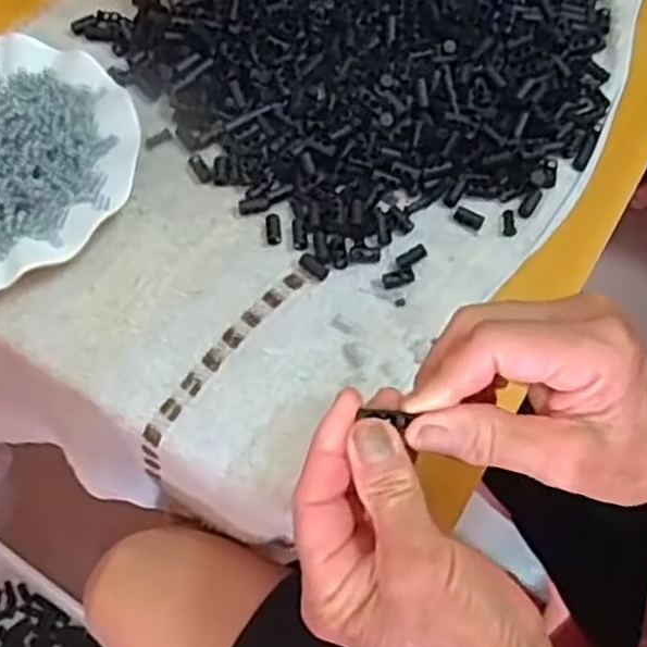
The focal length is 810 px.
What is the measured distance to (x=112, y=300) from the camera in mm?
466

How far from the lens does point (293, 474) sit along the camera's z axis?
42.6 cm

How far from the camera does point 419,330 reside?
0.47 metres

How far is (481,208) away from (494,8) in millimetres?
145

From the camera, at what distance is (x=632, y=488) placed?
0.32m

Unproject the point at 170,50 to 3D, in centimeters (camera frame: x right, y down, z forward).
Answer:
(-10.1, -18.0, 52.7)

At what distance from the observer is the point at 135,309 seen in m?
0.46

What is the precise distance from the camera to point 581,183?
519 mm

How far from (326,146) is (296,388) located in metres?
0.16

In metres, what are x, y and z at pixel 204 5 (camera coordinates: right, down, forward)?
(-0.077, -0.206, 0.519)

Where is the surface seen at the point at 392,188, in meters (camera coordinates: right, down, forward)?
(0.042, -0.085, 0.504)

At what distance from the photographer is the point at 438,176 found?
1.646 ft

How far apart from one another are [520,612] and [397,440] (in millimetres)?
79

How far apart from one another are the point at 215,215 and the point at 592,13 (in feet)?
1.00

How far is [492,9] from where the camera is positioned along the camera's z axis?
21.28 inches

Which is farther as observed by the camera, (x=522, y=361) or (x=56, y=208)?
(x=56, y=208)

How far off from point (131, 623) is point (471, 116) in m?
0.36

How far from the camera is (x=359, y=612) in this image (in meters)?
0.30

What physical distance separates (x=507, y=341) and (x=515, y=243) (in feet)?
0.67
